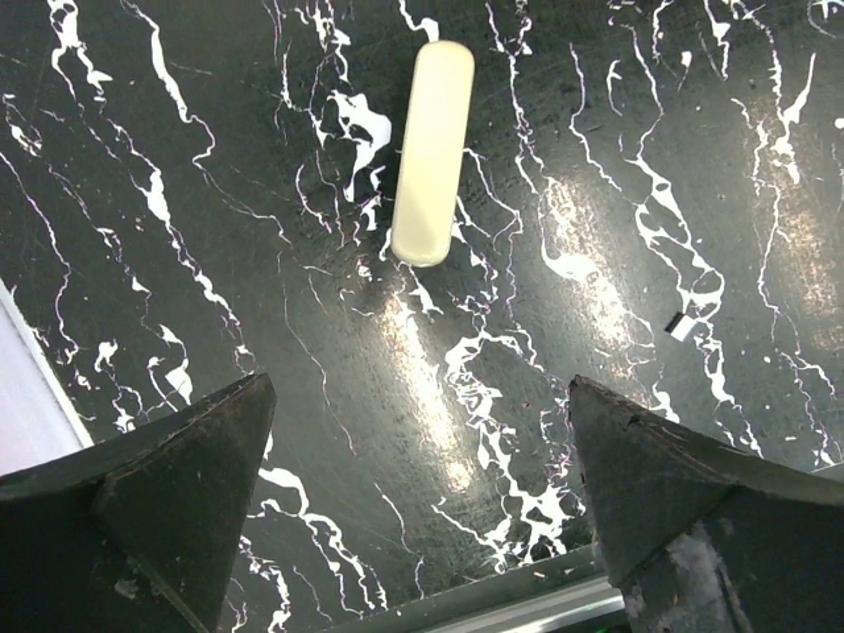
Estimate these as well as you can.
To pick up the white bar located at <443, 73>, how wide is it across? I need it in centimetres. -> 2.8 cm
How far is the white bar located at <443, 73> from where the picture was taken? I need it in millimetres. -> 235 mm
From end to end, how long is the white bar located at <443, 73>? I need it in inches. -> 4.1 in
